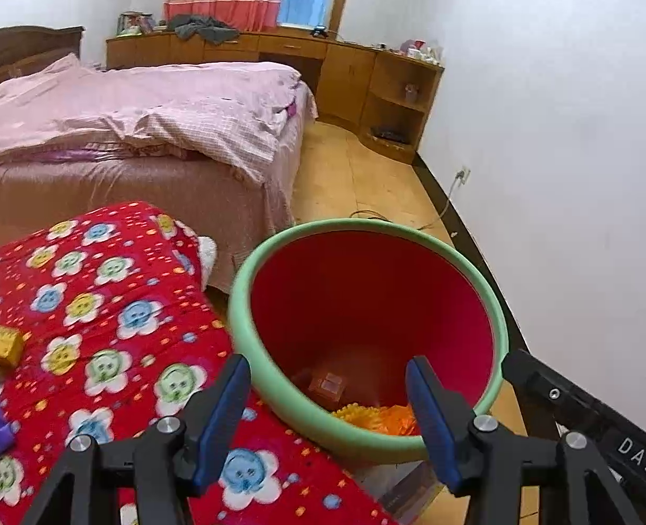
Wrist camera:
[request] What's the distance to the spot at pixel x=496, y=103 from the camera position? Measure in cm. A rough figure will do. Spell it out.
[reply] One hundred twenty-three centimetres
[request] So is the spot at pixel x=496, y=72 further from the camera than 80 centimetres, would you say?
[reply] Yes
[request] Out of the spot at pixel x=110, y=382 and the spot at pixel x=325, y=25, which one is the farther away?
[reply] The spot at pixel x=325, y=25
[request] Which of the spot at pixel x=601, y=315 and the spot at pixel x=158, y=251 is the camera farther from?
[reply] The spot at pixel x=601, y=315
